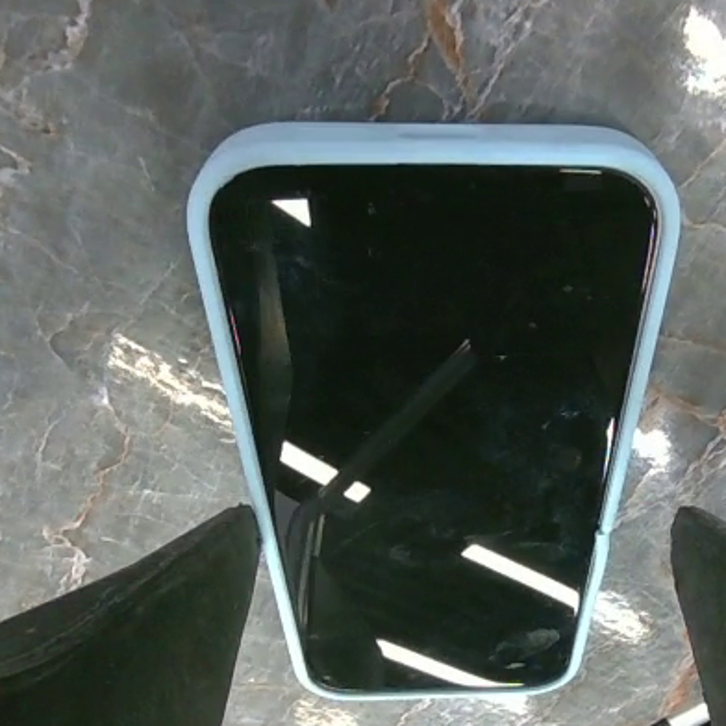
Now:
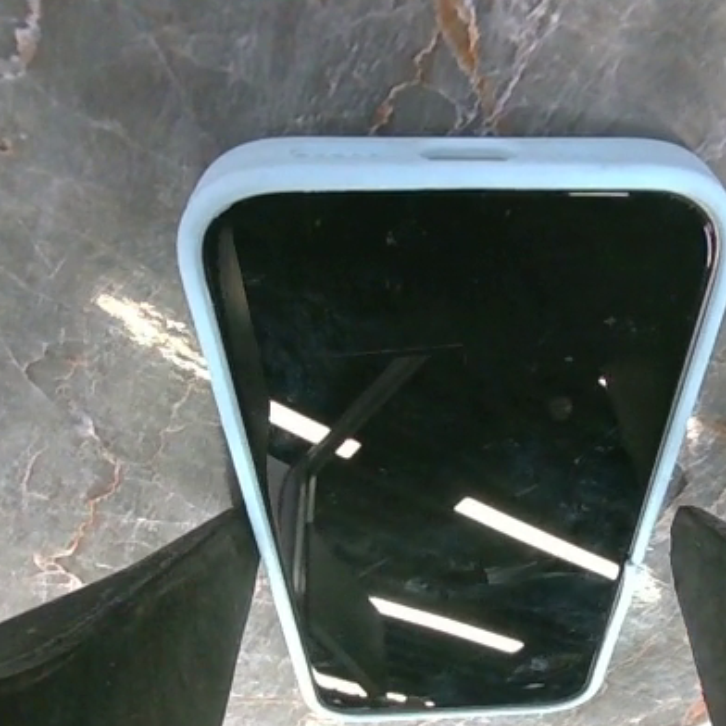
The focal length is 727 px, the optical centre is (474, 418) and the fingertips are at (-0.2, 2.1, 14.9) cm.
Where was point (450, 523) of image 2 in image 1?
[431, 489]
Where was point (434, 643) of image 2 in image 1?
[418, 618]
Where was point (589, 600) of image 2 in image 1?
[564, 574]
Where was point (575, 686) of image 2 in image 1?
[555, 667]
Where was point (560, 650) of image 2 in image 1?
[539, 627]
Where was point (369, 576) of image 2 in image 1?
[355, 544]
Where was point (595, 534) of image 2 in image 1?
[566, 502]
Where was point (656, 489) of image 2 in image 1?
[619, 457]
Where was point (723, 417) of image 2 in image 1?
[685, 394]
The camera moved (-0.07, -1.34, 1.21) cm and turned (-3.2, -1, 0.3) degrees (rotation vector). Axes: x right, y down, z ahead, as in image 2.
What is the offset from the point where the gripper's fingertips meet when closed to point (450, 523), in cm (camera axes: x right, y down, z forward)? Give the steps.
Match in image 1: (431, 489)
Lens distortion: small
With the camera's turn undone = (431, 489) rotated by (3.2, 1, -0.3) degrees = (444, 448)
Parallax in y = 448 - 523 = -75 px
Pixels from centre = 448 - 418 = 30 px
Depth = (focal length × move down - pixels from centre × move ahead) / parallax = (727 × (-1.34) - 30 × 1.21) / (-75) = (-974.18 - 36.3) / (-75) = -1010.48 / (-75) = 13.5 cm
Right of the camera = (x - centre x) × depth / focal length = (450 - 474) × 13.5 / 727 = -0.4 cm
Down from the camera = (y - centre y) × depth / focal length = (523 - 418) × 13.5 / 727 = 1.9 cm
From the fingertips = (right, down, depth) - fingertips = (-0.4, 1.9, 13.5) - (-0.2, 2.1, 14.9) = (-0.2, -0.2, -1.4) cm
Would closing now pinch that exact spot? maybe
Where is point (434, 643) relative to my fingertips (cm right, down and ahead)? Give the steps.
Match in image 1: (418, 618)
Lens distortion: small
With the camera's turn undone = (418, 618) rotated by (3.2, 1, -0.3) degrees = (432, 575)
Parallax in y = 575 - 643 = -68 px
Pixels from centre = 575 - 418 = 157 px
Depth = (focal length × move down - pixels from centre × move ahead) / parallax = (727 × (-1.34) - 157 × 1.21) / (-68) = (-974.18 - 189.97) / (-68) = -1164.15 / (-68) = 17.1 cm
Right of the camera = (x - centre x) × depth / focal length = (434 - 474) × 17.1 / 727 = -0.9 cm
Down from the camera = (y - centre y) × depth / focal length = (643 - 418) × 17.1 / 727 = 5.3 cm
From the fingertips = (right, down, depth) - fingertips = (-0.9, 5.3, 17.1) - (-0.2, 2.1, 14.9) = (-0.7, 3.2, 2.2) cm
Would closing now pinch that exact spot? no
